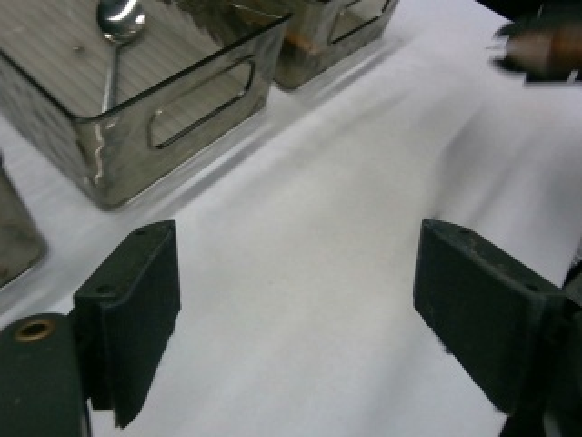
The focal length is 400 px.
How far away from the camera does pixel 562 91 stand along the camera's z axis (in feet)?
1.362

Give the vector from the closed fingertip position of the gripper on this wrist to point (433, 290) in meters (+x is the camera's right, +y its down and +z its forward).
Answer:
(0.032, 0.010, -0.017)

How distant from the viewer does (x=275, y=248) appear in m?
0.242

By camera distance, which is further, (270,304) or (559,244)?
(559,244)

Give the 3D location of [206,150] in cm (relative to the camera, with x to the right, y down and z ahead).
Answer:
(-5.9, -4.7, 26.9)

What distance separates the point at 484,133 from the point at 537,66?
0.153m

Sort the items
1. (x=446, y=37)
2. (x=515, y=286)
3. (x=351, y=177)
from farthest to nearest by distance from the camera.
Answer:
(x=446, y=37)
(x=351, y=177)
(x=515, y=286)

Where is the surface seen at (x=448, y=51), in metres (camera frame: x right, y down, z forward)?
(0.157, -0.168, 0.406)

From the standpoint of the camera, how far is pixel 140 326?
0.075 meters

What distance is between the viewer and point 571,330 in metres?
0.067

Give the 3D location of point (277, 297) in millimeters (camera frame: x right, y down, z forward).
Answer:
(-8, 45, 226)

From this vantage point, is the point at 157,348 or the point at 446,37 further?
the point at 446,37

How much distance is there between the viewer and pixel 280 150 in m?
0.285

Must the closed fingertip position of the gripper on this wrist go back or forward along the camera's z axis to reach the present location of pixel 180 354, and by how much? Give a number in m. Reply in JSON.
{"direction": "forward", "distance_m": 0.084}

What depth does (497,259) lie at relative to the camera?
0.082 metres

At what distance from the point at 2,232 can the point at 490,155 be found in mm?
343

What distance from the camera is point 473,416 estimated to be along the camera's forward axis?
0.714 feet

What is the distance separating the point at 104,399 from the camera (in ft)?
0.224

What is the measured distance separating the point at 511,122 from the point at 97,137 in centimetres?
34.9

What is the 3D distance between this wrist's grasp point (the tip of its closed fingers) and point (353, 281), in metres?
0.138

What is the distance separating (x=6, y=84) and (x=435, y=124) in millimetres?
307

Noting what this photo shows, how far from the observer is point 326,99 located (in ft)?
1.069

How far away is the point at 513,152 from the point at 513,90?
0.293 feet

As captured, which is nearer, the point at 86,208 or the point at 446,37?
the point at 86,208

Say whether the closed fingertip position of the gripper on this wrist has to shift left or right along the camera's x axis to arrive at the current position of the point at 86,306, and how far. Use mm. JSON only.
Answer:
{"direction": "left", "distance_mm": 38}

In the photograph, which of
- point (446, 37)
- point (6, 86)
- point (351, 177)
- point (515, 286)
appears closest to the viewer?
point (515, 286)
